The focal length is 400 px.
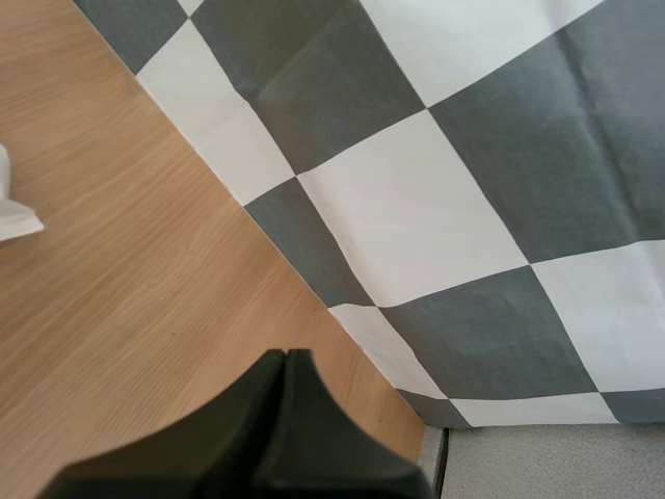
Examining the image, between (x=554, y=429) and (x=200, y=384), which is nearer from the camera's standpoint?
(x=200, y=384)

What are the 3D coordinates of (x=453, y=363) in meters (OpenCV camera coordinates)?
(0.126, 0.117, 0.428)

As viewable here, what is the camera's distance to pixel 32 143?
0.959ft

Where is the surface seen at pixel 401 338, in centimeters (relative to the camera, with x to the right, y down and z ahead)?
(7.3, 9.3, 44.2)

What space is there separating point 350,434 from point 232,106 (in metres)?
0.346

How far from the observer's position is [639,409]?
0.372m

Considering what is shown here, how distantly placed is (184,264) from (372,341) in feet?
0.782

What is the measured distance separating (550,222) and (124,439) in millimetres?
345

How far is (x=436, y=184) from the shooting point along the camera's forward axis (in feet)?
0.986

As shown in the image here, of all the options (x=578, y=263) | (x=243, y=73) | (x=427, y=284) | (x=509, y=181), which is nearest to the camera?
(x=509, y=181)

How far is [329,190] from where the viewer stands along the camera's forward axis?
356 mm

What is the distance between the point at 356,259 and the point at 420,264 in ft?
0.208

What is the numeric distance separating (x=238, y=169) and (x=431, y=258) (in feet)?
0.677

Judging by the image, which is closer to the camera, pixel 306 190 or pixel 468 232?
pixel 468 232

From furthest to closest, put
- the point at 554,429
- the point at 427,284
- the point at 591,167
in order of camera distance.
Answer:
the point at 554,429
the point at 427,284
the point at 591,167

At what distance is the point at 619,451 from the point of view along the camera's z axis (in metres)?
0.405

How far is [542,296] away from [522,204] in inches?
3.83

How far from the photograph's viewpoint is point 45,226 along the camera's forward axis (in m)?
0.285

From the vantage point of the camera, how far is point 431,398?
49.6 centimetres

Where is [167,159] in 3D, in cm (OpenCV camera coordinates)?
(-15.6, -8.8, 37.4)

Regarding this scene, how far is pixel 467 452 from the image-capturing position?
50.5cm

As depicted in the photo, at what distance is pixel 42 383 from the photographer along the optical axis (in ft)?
0.855
